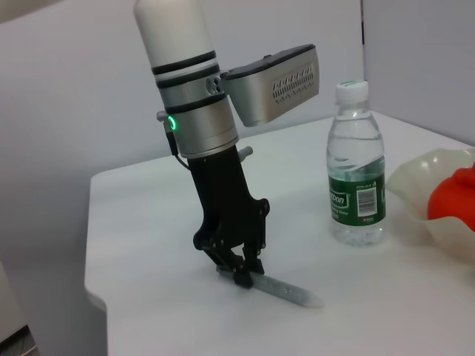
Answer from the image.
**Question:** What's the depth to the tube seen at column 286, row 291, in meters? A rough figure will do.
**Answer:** I'd estimate 0.43m.

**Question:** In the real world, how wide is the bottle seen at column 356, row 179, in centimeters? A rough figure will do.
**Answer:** It measures about 6cm.

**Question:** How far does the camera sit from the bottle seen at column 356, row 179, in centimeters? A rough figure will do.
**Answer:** About 46cm from the camera.

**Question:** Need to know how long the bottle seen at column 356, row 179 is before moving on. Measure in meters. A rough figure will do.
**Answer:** It's about 0.18m long.

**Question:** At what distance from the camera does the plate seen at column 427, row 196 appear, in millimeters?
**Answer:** The depth is 533mm.

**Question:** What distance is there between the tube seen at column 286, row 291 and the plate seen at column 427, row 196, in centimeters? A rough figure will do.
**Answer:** Best guess: 22cm.

